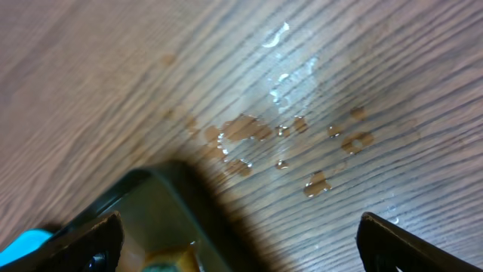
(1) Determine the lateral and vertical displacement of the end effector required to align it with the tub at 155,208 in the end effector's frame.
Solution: It's 8.0 centimeters left and 8.7 centimeters down in the gripper's frame.
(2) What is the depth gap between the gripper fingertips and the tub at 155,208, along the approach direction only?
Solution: 10.9 centimeters from the fingertips.
